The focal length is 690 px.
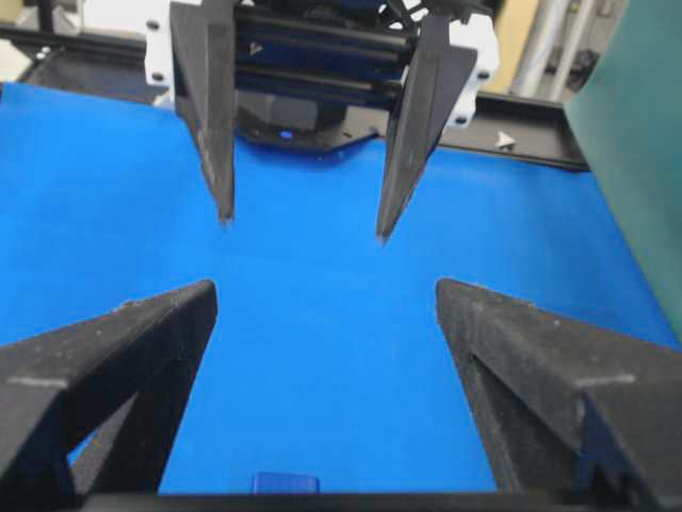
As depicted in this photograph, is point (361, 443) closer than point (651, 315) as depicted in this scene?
Yes

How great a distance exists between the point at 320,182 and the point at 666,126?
1.166 ft

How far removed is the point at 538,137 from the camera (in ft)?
2.854

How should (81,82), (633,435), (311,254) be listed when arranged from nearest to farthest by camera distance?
(633,435), (311,254), (81,82)

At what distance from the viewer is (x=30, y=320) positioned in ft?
1.578

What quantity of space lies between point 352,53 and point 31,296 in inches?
13.47

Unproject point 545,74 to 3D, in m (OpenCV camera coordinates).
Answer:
(0.830, -0.762, 2.746)

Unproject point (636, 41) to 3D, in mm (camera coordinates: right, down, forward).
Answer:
(347, -260, 797)

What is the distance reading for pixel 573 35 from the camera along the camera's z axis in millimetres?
2395

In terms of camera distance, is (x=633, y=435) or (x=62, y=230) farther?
(x=62, y=230)

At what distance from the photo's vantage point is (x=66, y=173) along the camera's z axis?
0.626m

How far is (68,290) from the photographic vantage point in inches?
20.21

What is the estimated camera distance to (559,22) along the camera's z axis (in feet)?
8.522

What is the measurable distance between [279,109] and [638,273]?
1.329ft

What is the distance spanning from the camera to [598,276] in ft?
2.169

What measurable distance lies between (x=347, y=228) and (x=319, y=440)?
0.245 metres

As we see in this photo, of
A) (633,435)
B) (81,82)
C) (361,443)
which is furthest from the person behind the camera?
(81,82)

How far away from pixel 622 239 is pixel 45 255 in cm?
56.4

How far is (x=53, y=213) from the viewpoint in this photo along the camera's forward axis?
22.74 inches

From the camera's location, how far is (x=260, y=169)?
70.2cm

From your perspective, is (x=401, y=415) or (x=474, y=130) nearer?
(x=401, y=415)

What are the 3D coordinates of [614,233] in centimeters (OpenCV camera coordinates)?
(29.4, -3.5, 73.1)

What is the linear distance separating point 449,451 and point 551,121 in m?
0.591
